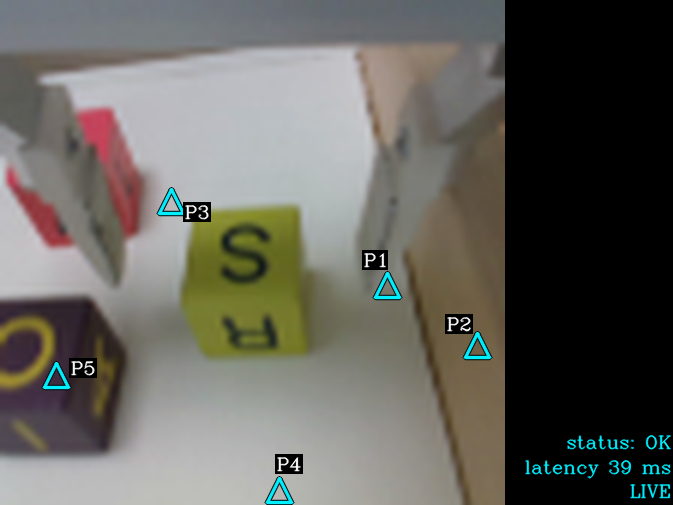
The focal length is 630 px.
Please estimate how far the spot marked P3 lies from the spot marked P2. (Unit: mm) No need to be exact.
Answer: 141 millimetres
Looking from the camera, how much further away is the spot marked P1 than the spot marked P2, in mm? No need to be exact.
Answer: 80 millimetres
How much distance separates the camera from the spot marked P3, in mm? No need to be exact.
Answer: 243 millimetres
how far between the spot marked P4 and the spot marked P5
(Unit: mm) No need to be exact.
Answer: 68 millimetres
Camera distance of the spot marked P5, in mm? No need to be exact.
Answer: 163 millimetres
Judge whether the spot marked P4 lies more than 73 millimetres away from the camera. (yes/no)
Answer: Yes
